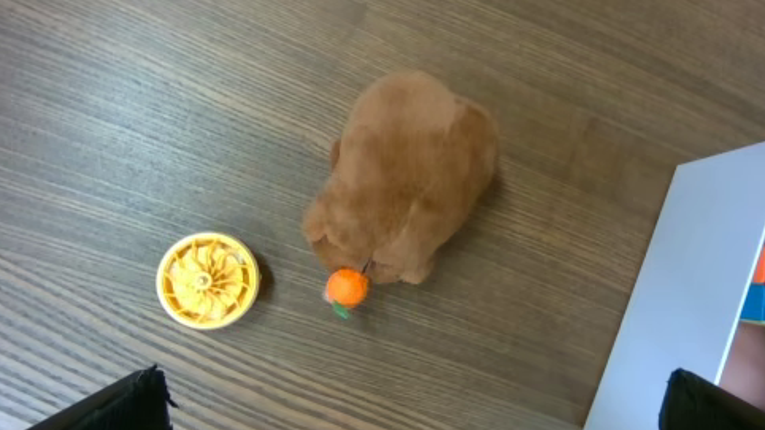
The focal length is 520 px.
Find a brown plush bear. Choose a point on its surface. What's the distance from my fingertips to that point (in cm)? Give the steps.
Where the fingertips would meet: at (413, 396), depth ≈ 9.5 cm
Brown plush bear: at (415, 149), depth ≈ 23.1 cm
Ahead = object depth - fingertip depth = 23.1 - 9.5 = 13.6 cm
Right of the fingertips ≈ -0.1 cm
Down from the fingertips ≈ -6.2 cm
Straight-line distance = √(ahead² + right² + down²) = √(13.6² + (-0.1)² + (-6.2)²) = 14.9 cm
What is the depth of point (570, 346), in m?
0.327
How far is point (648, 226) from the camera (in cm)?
34.6
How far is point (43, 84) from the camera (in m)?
0.286
